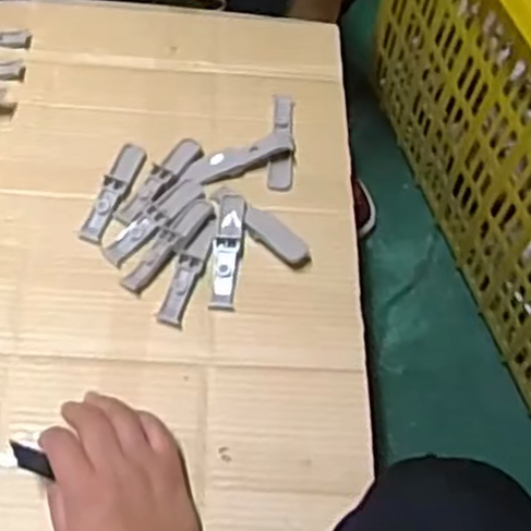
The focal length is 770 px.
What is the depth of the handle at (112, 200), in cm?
64.4
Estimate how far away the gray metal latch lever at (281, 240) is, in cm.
62.6
